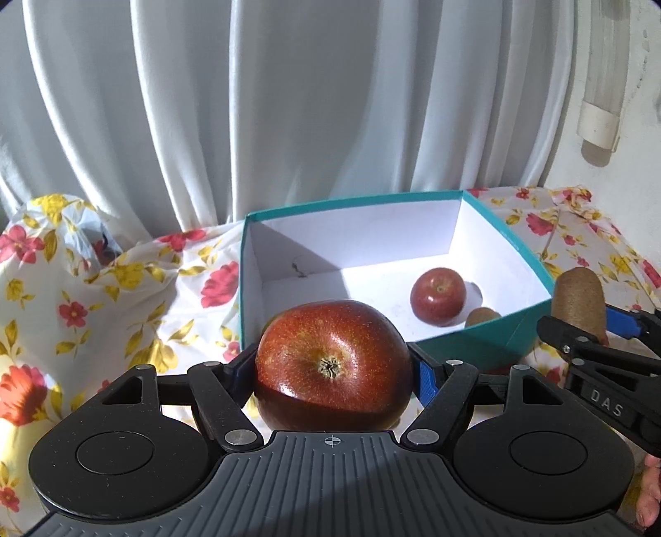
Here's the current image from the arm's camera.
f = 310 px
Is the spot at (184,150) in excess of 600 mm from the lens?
no
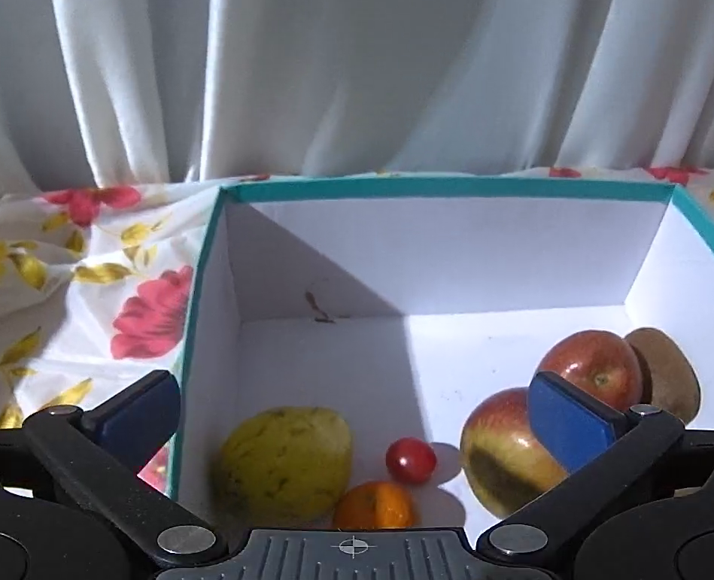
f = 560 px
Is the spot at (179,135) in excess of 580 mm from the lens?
no
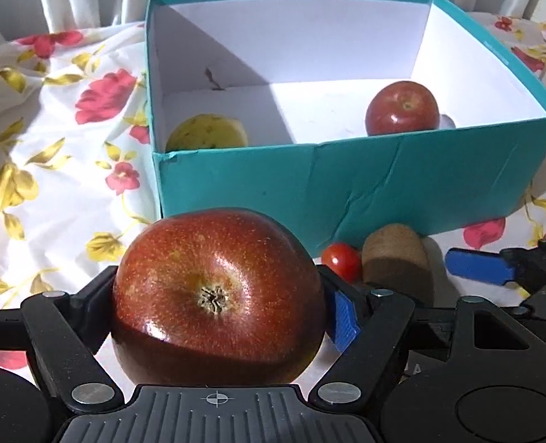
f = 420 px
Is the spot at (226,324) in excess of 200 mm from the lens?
no
